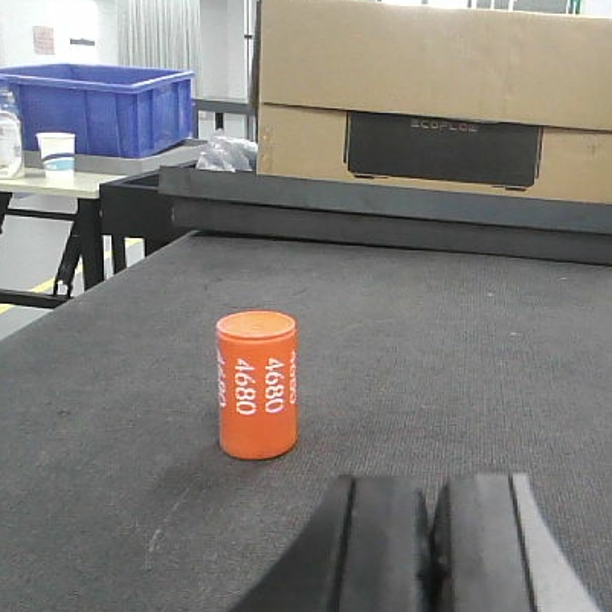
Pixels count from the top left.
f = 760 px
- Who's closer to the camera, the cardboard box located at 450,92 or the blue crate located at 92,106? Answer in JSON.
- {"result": "cardboard box"}
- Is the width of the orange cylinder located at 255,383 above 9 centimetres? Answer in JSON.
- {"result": false}
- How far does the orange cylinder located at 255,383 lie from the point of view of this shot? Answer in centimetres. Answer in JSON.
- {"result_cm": 41.5}
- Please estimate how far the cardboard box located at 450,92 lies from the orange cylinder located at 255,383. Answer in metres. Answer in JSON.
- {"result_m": 0.576}
